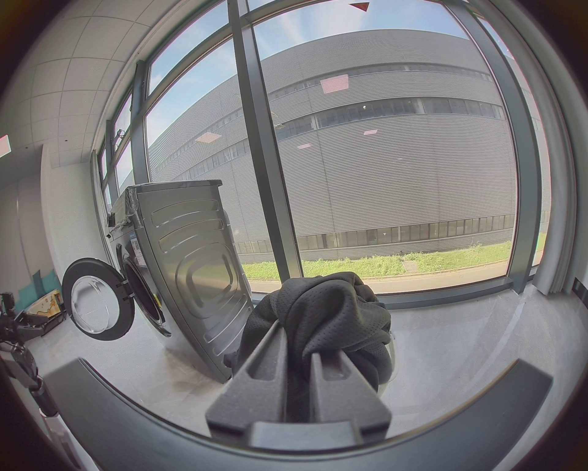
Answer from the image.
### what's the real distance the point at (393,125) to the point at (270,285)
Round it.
114 cm

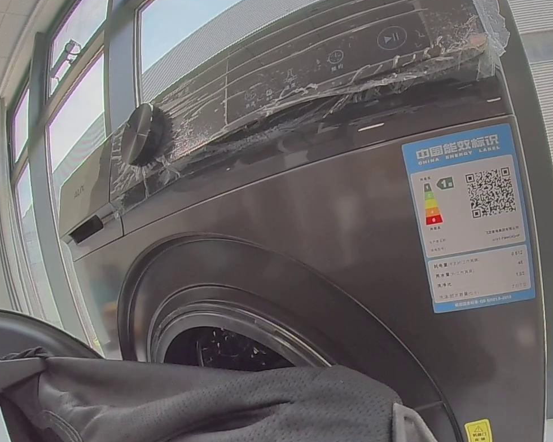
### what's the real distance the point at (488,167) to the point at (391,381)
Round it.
17 cm

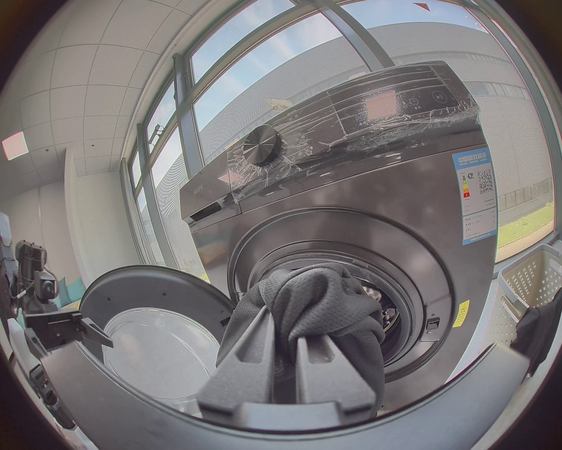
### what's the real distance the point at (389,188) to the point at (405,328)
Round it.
23 cm

